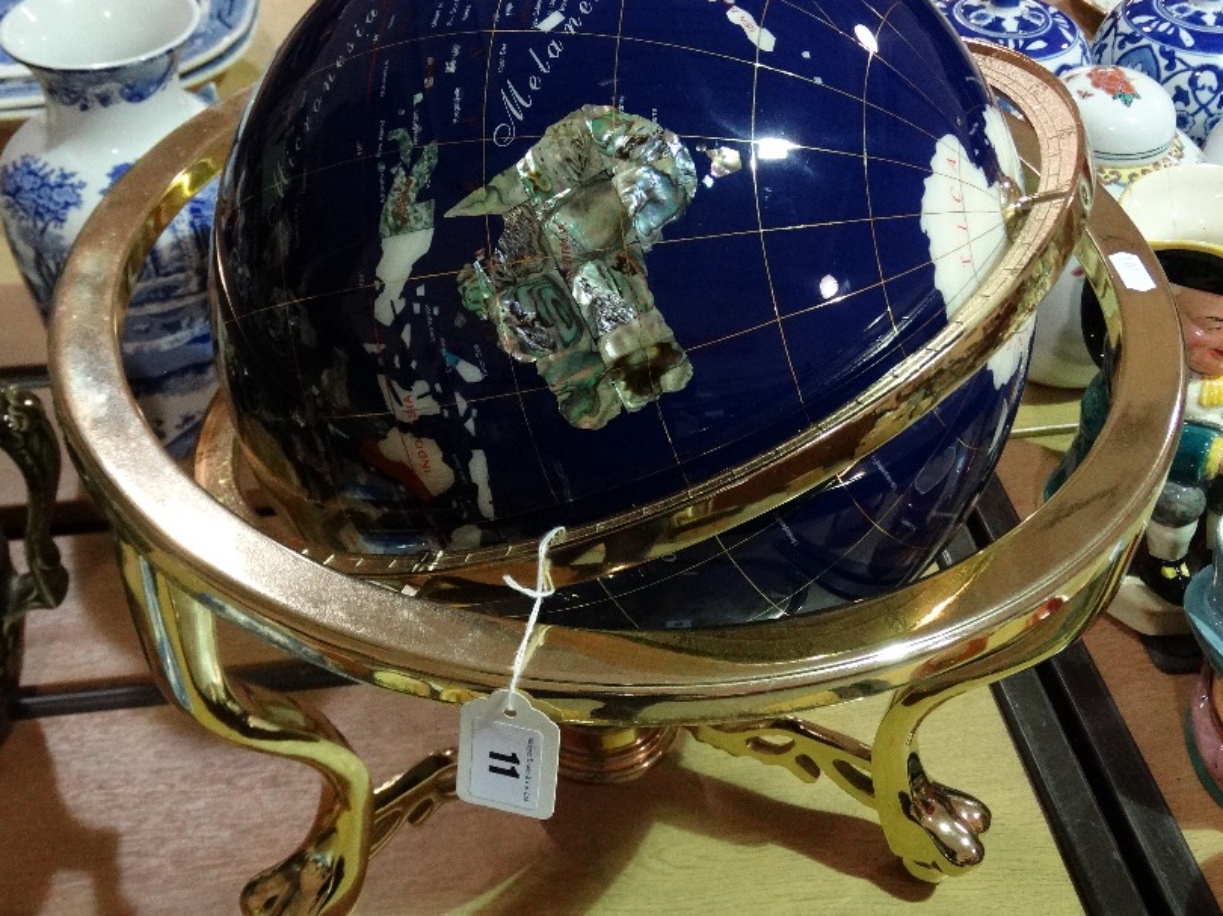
Checking: how far is the table globe located at <613, 249> from the blue and white ceramic vase located at <89, 151> in mm? Approx. 402 millimeters.
Checking: how far is point <495, 288> from point <868, 391> in mm? Approx. 151 millimeters.
Checking: how far is point <1032, 753> from point <129, 509> in mm? Approx. 474 millimeters.
How far is the blue and white ceramic vase located at <89, 151> from me, looking through this camera in mm? Approx. 1079 millimeters.
From the viewpoint of this shot, is the table globe located at <613, 249> under 600 millimeters away? No.
For point <495, 288> and point <1032, 753>, which is farther from the camera? Point <1032, 753>.
